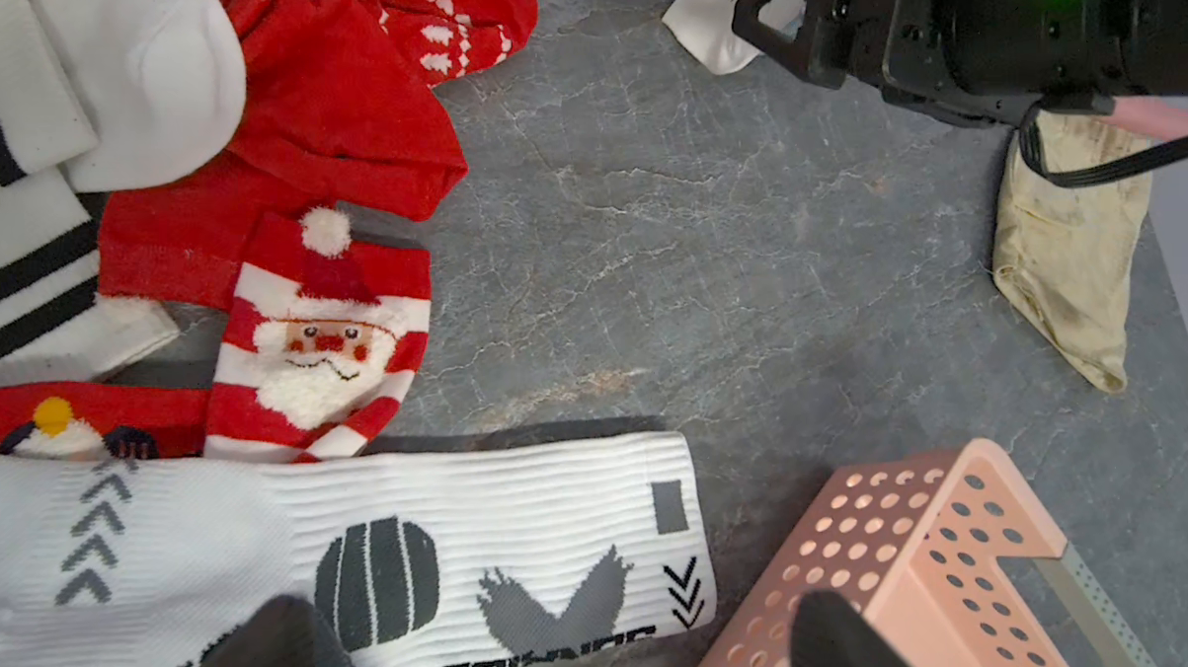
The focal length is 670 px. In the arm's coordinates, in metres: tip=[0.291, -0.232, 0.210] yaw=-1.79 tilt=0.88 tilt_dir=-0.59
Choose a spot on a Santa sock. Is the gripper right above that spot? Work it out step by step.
Santa sock: pixel (329, 318)
Spot straight below the gripper: (351, 556)
Gap right in the picture ≈ -0.015 m
Gap up in the picture ≈ 0.085 m
Picture right, in the arm's axes = (cos(yaw), sin(yaw)) = (cos(-1.79), sin(-1.79)) = (-0.217, -0.976)
Picture up, in the arm's axes = (-sin(yaw), cos(yaw)) = (0.976, -0.217)
Move = gap right × picture right + gap up × picture up = -0.015 × (-0.217, -0.976) + 0.085 × (0.976, -0.217) = (0.086, -0.004) m
New position = tip + move = (0.291, -0.232) + (0.086, -0.004) = (0.377, -0.236) m
Distance to move = √(0.086² + (-0.004)²) = 0.086 m
Lined up (within 0.02 m)? 0.086 ≥ 0.02, so no
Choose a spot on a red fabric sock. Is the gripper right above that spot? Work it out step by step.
Red fabric sock: pixel (65, 420)
Spot straight below the gripper: (351, 556)
Gap right in the picture ≈ -0.097 m
Gap up in the picture ≈ 0.042 m
Picture right, in the arm's axes = (cos(yaw), sin(yaw)) = (cos(-1.79), sin(-1.79)) = (-0.217, -0.976)
Picture up, in the arm's axes = (-sin(yaw), cos(yaw)) = (0.976, -0.217)
Move = gap right × picture right + gap up × picture up = -0.097 × (-0.217, -0.976) + 0.042 × (0.976, -0.217) = (0.062, 0.086) m
New position = tip + move = (0.291, -0.232) + (0.062, 0.086) = (0.353, -0.146) m
Distance to move = √(0.062² + 0.086²) = 0.106 m
Lined up (within 0.02 m)? 0.106 ≥ 0.02, so no
